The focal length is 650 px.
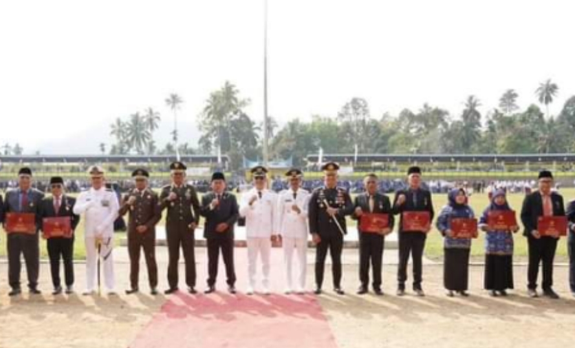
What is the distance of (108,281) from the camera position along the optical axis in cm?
911

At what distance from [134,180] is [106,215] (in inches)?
25.5

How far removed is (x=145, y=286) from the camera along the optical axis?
9.75 m

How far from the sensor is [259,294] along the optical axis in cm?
898

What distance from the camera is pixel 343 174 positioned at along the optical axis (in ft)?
240

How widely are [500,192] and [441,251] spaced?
16.4ft

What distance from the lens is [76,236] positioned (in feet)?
56.4

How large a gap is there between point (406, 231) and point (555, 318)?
233 centimetres

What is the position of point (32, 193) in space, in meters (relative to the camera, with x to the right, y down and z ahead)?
(-3.68, 0.28, 9.26)

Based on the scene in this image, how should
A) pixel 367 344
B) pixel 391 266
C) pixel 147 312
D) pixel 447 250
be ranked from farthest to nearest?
pixel 391 266 → pixel 447 250 → pixel 147 312 → pixel 367 344

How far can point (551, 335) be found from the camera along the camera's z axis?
6.85 m

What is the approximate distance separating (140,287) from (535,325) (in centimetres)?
551

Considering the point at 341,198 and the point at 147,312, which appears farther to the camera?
the point at 341,198

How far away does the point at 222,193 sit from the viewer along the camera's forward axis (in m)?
9.40

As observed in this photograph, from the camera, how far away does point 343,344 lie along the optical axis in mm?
6342

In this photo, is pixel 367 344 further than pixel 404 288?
No

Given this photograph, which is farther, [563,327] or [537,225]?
[537,225]

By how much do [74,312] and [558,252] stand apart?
10.3m

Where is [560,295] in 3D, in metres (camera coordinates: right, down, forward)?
(3.87, 1.73, 9.27)

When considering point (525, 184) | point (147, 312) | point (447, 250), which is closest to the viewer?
point (147, 312)

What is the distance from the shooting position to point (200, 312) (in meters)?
7.73

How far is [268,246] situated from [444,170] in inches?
2897

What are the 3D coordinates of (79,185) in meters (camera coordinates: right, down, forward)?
(-19.24, 1.08, 59.50)
